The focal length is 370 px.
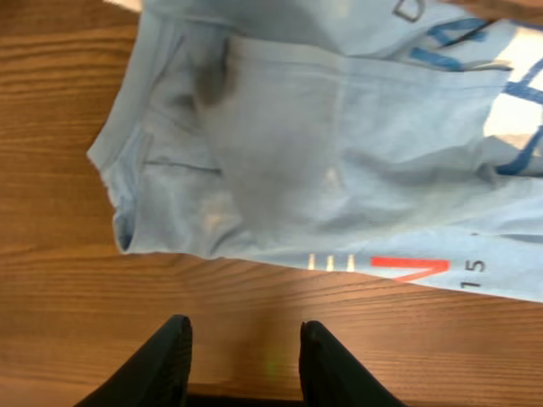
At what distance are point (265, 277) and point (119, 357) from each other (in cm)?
19.8

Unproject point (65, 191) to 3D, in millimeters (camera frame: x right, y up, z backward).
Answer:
(-159, 9, -273)

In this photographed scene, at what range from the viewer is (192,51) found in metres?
0.216

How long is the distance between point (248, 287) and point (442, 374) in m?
0.205

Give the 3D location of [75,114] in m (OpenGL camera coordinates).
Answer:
(-0.133, 0.060, -0.240)

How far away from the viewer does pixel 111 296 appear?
328mm

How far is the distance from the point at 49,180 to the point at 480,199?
308 mm

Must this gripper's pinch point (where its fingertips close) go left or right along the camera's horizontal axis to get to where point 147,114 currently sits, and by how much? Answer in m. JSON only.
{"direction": "left", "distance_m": 0.075}

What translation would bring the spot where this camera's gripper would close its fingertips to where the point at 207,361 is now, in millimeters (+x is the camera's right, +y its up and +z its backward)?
(-58, -126, -272)

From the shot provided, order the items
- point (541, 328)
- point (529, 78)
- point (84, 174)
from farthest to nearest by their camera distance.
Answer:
point (541, 328) > point (84, 174) > point (529, 78)

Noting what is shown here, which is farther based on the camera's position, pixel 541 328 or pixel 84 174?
pixel 541 328

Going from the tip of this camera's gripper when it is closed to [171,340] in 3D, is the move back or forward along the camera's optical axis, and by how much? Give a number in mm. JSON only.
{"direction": "back", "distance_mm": 20}

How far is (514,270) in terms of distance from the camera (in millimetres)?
284

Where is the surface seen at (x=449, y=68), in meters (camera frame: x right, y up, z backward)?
(0.100, 0.077, -0.214)

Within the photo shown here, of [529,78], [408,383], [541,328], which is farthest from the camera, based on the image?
[408,383]

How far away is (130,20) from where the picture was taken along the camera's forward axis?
20.9cm

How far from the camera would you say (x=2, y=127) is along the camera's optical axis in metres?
0.248

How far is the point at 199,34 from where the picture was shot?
0.211m

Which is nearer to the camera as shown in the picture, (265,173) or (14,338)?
(265,173)

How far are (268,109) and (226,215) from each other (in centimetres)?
8.7

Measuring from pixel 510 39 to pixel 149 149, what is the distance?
0.224m

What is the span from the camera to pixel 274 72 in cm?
22.0

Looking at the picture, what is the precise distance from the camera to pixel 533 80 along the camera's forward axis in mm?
214

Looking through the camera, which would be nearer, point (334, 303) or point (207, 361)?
point (334, 303)

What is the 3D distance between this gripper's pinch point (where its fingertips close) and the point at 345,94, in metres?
0.171

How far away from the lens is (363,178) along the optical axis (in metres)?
0.250

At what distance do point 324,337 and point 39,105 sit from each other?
0.250 m
